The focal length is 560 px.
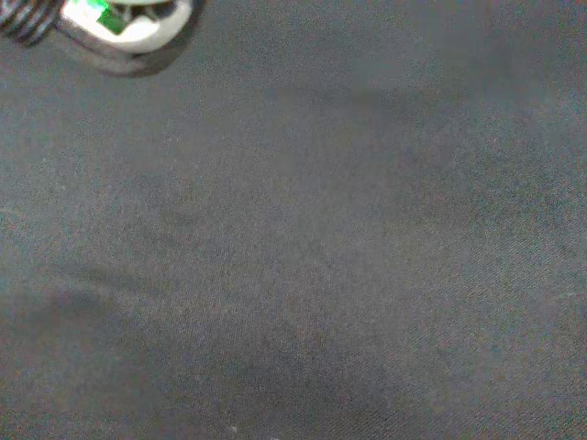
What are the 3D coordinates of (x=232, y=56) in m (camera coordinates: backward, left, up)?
(-0.303, 0.034, 0.089)

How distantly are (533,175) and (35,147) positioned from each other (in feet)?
0.727

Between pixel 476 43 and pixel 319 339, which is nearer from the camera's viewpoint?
pixel 319 339

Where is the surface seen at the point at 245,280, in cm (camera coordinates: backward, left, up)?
(-20.4, 1.9, -2.2)

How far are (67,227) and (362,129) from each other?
0.438ft

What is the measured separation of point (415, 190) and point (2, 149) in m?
0.191

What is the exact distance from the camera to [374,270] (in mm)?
202

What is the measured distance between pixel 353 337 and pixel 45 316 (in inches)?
4.30

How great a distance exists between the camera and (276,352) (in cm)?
18.4

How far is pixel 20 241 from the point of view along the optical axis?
0.225m

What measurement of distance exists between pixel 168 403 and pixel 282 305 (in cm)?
4.9

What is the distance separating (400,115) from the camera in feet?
0.852

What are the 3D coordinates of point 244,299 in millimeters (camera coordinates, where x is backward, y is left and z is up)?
(-199, 18, -28)

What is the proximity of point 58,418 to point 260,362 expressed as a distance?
0.065 metres

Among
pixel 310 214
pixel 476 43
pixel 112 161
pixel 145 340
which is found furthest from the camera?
pixel 476 43

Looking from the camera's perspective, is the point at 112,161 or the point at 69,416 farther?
the point at 112,161

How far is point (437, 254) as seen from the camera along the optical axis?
205 millimetres

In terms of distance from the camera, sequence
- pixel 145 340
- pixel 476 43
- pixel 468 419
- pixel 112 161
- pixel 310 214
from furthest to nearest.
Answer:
1. pixel 476 43
2. pixel 112 161
3. pixel 310 214
4. pixel 145 340
5. pixel 468 419

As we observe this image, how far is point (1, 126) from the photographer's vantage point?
0.278m

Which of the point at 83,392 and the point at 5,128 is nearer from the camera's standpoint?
the point at 83,392

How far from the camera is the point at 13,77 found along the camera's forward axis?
30.6cm

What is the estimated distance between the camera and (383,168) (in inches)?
9.35

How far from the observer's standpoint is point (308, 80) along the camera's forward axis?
0.930ft
